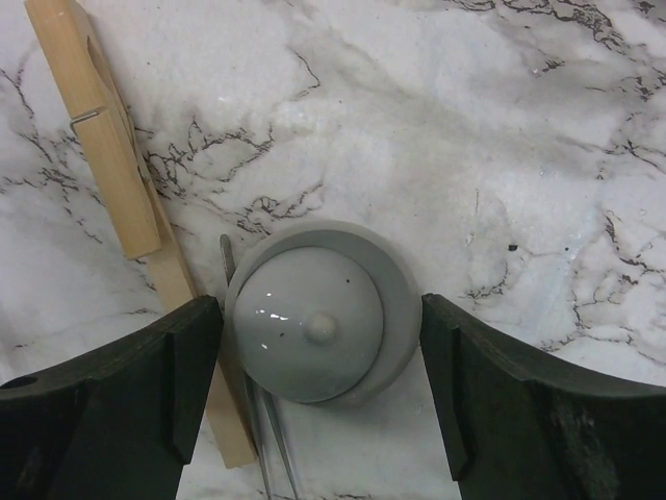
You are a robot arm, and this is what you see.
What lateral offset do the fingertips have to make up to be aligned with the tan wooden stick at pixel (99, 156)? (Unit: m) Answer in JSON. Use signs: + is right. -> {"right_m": -0.072}
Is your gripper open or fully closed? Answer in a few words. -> Open, with the fingers apart.
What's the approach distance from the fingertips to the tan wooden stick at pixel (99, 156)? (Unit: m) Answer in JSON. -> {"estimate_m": 0.030}
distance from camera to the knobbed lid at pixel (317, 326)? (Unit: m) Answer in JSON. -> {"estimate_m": 0.125}
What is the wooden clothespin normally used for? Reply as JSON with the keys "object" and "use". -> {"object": "wooden clothespin", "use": "clipping laundry to a line to dry"}
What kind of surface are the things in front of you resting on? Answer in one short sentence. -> They are resting on a white surface with a gray marble pattern.
